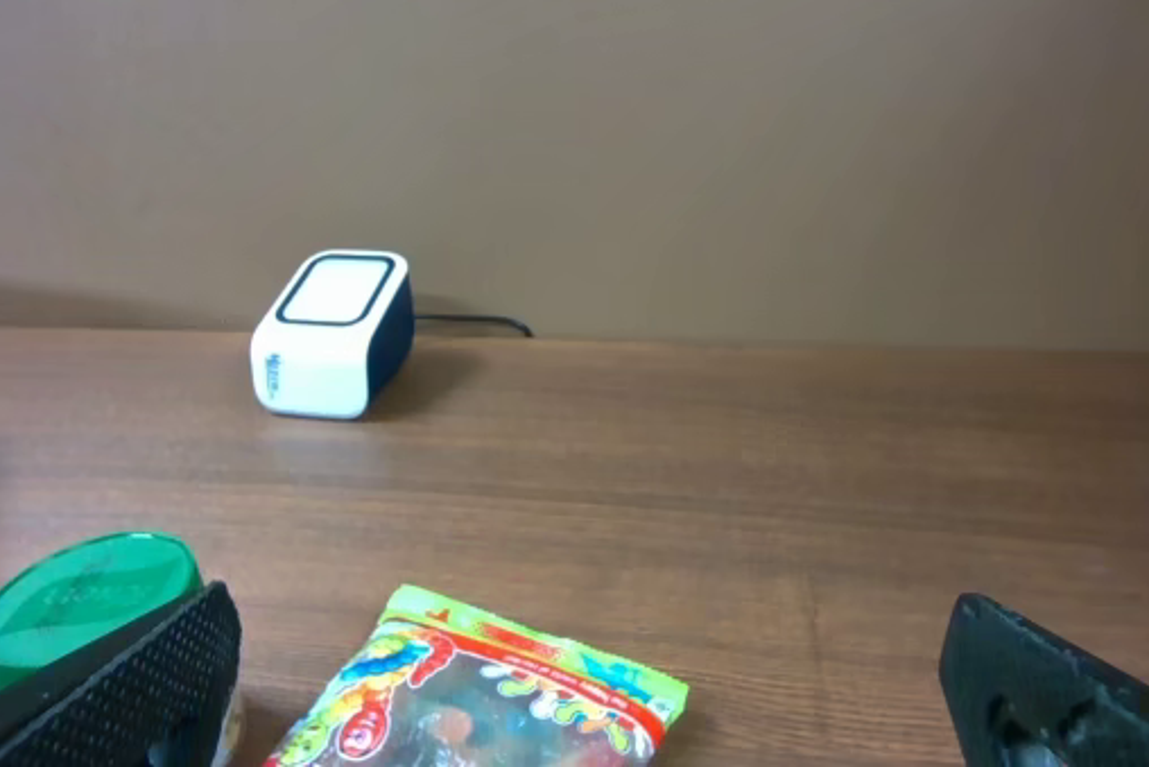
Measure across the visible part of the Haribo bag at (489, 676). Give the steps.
Physical size ~ 12.8 cm
Edges: (333, 676), (672, 676)
Size in the image = 672 - 333 = 339 px
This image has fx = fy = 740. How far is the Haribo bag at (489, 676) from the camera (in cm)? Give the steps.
Distance from the camera = focal length * physical size / size in the image = 740 * 12.8 / 339 = 27.9 cm
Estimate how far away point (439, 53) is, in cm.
55.0
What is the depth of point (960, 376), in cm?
55.7
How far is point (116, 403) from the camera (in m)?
0.55
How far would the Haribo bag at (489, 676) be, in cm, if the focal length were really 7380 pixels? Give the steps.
Distance from the camera = focal length * physical size / size in the image = 7380 * 12.8 / 339 = 278.7 cm
